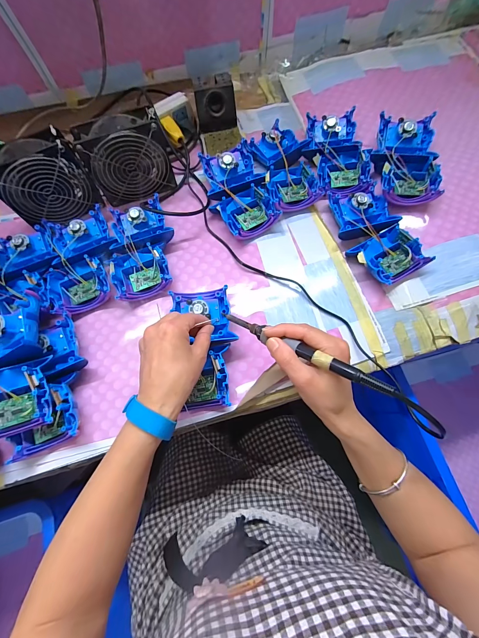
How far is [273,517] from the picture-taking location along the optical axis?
0.396 m

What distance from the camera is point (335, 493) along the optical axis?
0.462 metres

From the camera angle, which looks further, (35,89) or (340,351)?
(35,89)

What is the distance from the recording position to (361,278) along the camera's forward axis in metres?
0.424

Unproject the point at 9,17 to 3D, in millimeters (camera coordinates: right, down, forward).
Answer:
(-338, -443, 409)

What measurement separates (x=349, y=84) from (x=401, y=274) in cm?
42.0

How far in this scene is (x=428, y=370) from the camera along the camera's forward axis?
810mm

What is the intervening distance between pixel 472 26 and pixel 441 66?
0.152 m

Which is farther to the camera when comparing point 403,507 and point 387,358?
point 387,358

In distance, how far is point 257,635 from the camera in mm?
192

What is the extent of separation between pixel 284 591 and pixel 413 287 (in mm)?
395

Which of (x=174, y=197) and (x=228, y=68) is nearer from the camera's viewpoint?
(x=174, y=197)

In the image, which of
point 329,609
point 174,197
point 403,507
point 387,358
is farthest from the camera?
point 174,197

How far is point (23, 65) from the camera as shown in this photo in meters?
0.473

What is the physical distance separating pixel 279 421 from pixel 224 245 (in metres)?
0.342

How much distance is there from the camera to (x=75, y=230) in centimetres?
41.9

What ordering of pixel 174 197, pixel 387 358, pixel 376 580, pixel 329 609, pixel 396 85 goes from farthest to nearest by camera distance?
pixel 396 85 > pixel 174 197 > pixel 387 358 > pixel 376 580 > pixel 329 609

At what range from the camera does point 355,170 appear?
0.460m

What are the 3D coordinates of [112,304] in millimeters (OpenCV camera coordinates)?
(-192, -22, 421)

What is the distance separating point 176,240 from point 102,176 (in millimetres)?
141

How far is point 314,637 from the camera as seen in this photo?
18.6cm

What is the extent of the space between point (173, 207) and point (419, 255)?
392mm

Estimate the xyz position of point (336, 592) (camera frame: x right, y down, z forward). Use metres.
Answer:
(0.073, 0.207, 0.211)
